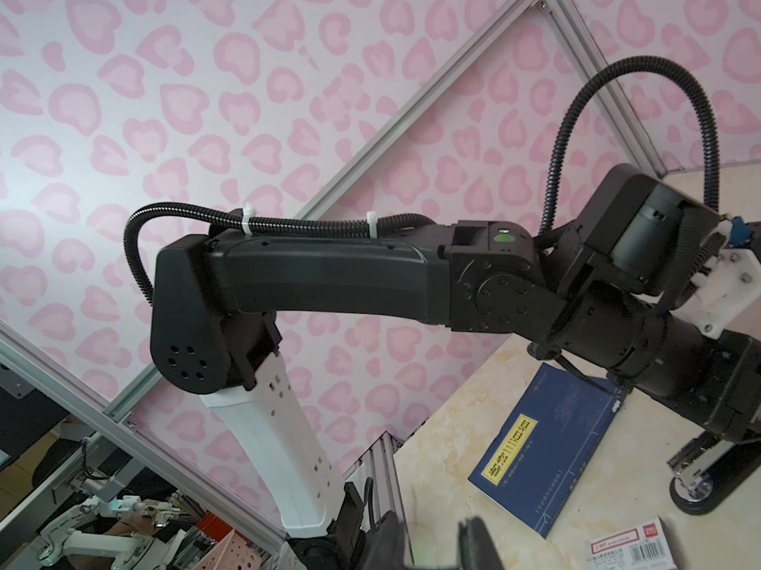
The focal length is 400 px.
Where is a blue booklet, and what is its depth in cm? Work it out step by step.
Pixel: (527, 473)
Edge pixels: (506, 508), (587, 383)
Apparent span = √((587 - 506)² + (508 - 383)²) = 149 px
Actual span ≈ 17.1 cm
Depth = focal length · actual span / apparent span = 400 · 17.1 / 149 = 45.9 cm
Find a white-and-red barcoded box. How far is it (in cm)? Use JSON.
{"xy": [630, 557], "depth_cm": 32.4}
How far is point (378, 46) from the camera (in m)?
0.68
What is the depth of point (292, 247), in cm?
27.9
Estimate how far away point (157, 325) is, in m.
0.29
